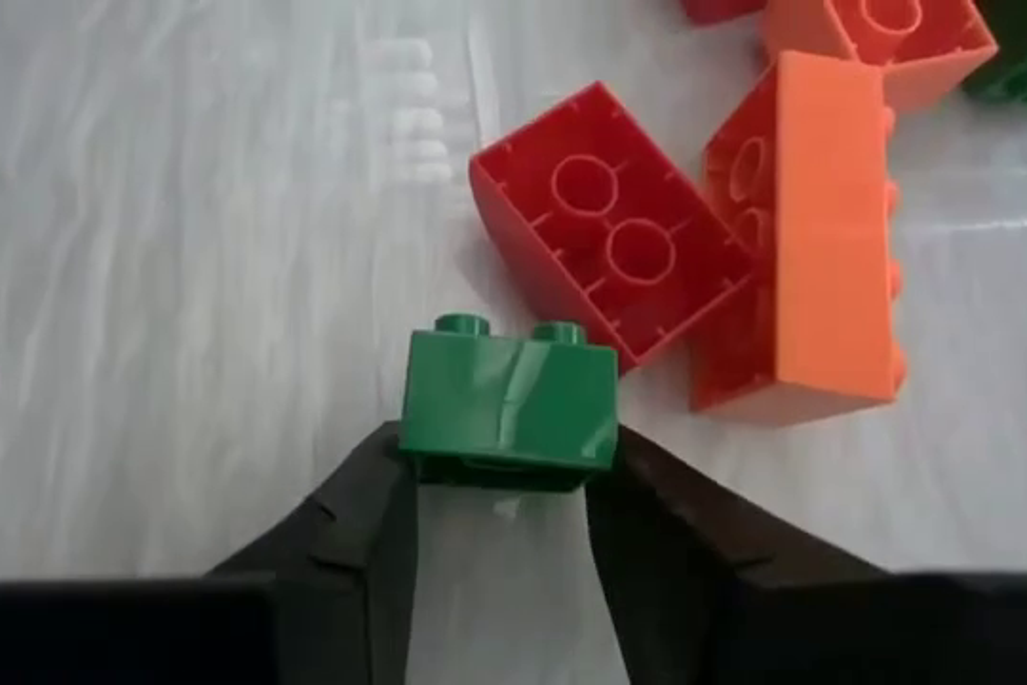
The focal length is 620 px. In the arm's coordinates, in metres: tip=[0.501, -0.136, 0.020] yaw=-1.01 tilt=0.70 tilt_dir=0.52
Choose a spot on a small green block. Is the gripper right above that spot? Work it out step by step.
Small green block: pixel (510, 404)
Spot straight below the gripper: (502, 449)
Gap right in the picture ~ -0.001 m
Gap up in the picture ~ 0.002 m
Picture right, in the arm's axes = (cos(yaw), sin(yaw)) = (cos(-1.01), sin(-1.01)) = (0.532, -0.847)
Picture up, in the arm's axes = (-sin(yaw), cos(yaw)) = (0.847, 0.532)
Move = gap right * picture right + gap up * picture up = -0.001 * (0.532, -0.847) + 0.002 * (0.847, 0.532) = (0.001, 0.002) m
Target = tip + move = (0.501, -0.136) + (0.001, 0.002) = (0.502, -0.134) m
Length of the move = sqrt(0.001**2 + 0.002**2) = 0.002 m
Lined up (within 0.02 m)? 0.002 < 0.02, so yes
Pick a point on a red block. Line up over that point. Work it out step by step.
Red block: pixel (605, 219)
Spot straight below the gripper: (502, 449)
Gap right in the picture ~ 0.020 m
Gap up in the picture ~ 0.041 m
Picture right, in the arm's axes = (cos(yaw), sin(yaw)) = (cos(-1.01), sin(-1.01)) = (0.532, -0.847)
Picture up, in the arm's axes = (-sin(yaw), cos(yaw)) = (0.847, 0.532)
Move = gap right * picture right + gap up * picture up = 0.020 * (0.532, -0.847) + 0.041 * (0.847, 0.532) = (0.045, 0.005) m
Target = tip + move = (0.501, -0.136) + (0.045, 0.005) = (0.546, -0.131) m
Length of the move = sqrt(0.045**2 + 0.005**2) = 0.045 m
Lined up already (within 0.02 m)? 0.045 >= 0.02, so no
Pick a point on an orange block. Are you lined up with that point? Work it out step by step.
Orange block: pixel (805, 229)
Spot straight below the gripper: (502, 449)
Gap right in the picture ~ 0.051 m
Gap up in the picture ~ 0.035 m
Picture right, in the arm's axes = (cos(yaw), sin(yaw)) = (cos(-1.01), sin(-1.01)) = (0.532, -0.847)
Picture up, in the arm's axes = (-sin(yaw), cos(yaw)) = (0.847, 0.532)
Move = gap right * picture right + gap up * picture up = 0.051 * (0.532, -0.847) + 0.035 * (0.847, 0.532) = (0.057, -0.025) m
Target = tip + move = (0.501, -0.136) + (0.057, -0.025) = (0.558, -0.161) m
Length of the move = sqrt(0.057**2 + (-0.025)**2) = 0.062 m
Lined up (within 0.02 m)? 0.062 >= 0.02, so no
